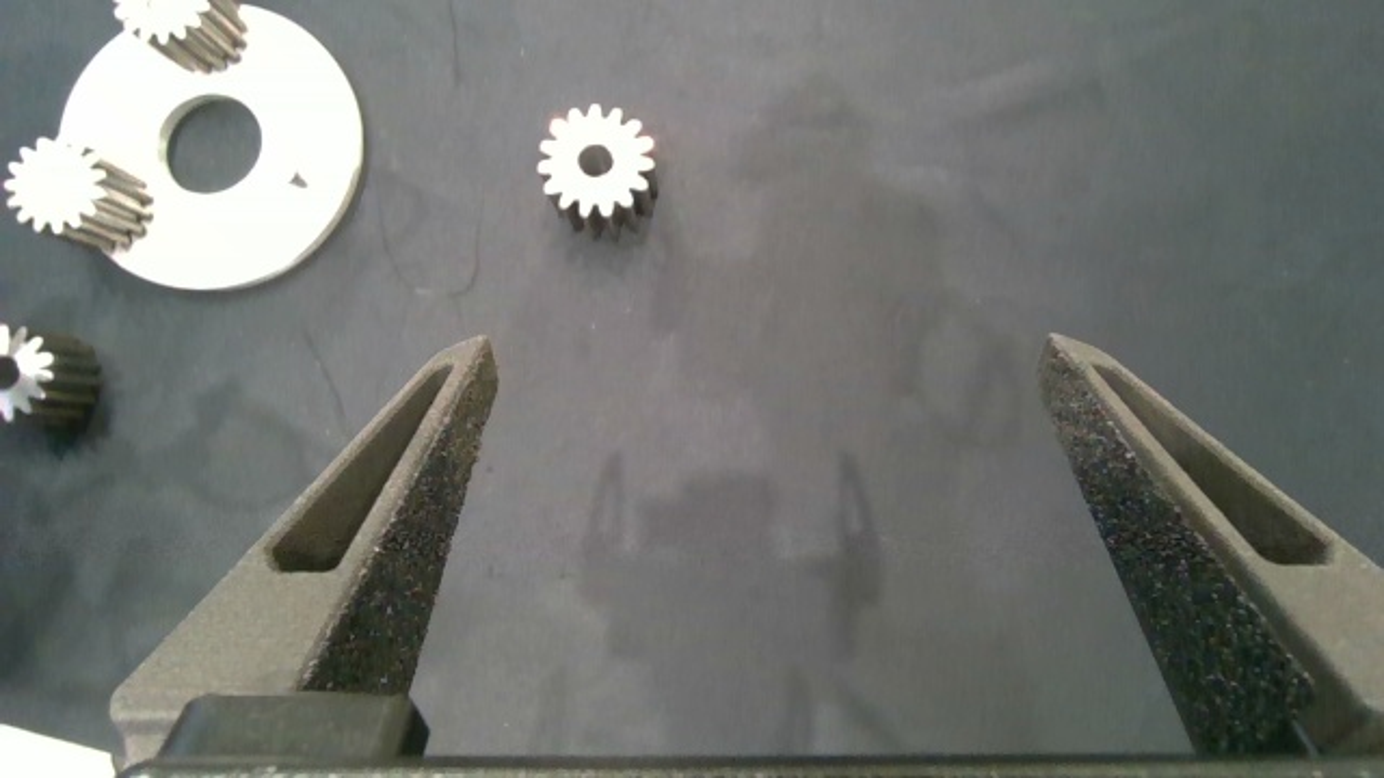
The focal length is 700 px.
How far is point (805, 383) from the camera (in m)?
0.320
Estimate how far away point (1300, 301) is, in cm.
32.2
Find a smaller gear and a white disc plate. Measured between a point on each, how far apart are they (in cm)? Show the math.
Smaller gear: pixel (50, 370), depth: about 30.0 cm
White disc plate: pixel (228, 238), depth: about 32.5 cm
Difference in the image plane: about 8.6 cm
Depth difference = 32.5 - 30.0 = 2.5 cm
Total distance = sqrt(difference in the image plane^2 + depth difference^2) = sqrt(8.6^2 + 2.5^2) = 9.0 cm
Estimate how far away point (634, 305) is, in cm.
32.5
